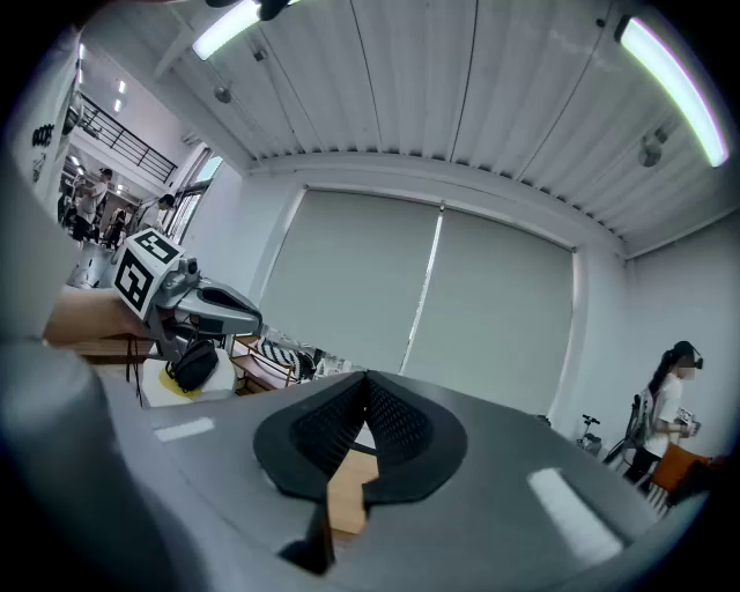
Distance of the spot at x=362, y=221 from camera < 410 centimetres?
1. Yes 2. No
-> 1. Yes
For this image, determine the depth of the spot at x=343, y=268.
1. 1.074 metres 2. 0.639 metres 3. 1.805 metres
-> 3. 1.805 metres
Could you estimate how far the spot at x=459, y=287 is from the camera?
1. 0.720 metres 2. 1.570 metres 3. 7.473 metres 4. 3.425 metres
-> 2. 1.570 metres
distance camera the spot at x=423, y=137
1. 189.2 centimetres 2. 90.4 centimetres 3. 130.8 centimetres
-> 3. 130.8 centimetres
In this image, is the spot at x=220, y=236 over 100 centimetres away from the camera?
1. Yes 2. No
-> 1. Yes
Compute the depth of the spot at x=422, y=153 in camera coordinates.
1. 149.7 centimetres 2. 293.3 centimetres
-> 1. 149.7 centimetres
